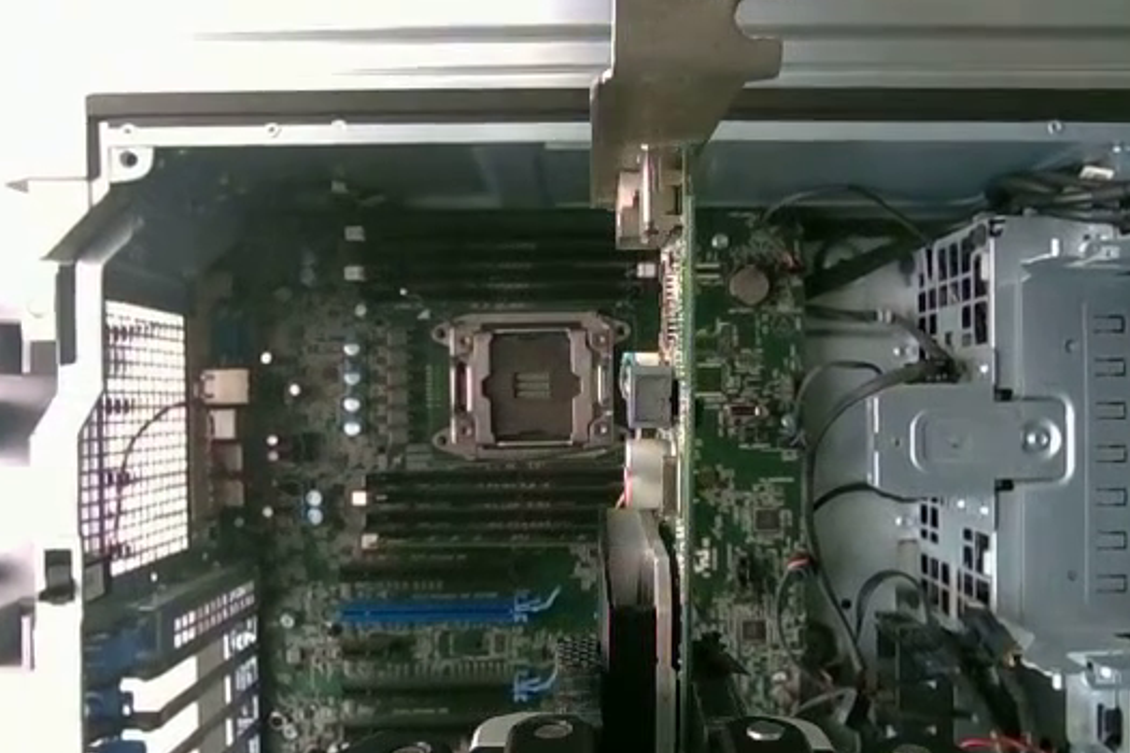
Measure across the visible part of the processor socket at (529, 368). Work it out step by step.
Actual size ≈ 7.4 cm
Edges: (529, 313), (529, 455)
Size in pixels = 455 − 313 = 142 px
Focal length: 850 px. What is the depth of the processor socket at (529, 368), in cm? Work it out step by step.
Distance from the camera = focal length × actual size / size in pixels = 850 × 7.4 / 142 = 44.3 cm
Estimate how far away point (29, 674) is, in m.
0.414
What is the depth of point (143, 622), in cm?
33.2
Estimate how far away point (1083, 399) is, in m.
0.367
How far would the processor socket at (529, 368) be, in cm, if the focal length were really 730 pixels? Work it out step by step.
Distance from the camera = focal length × actual size / size in pixels = 730 × 7.4 / 142 = 38.0 cm
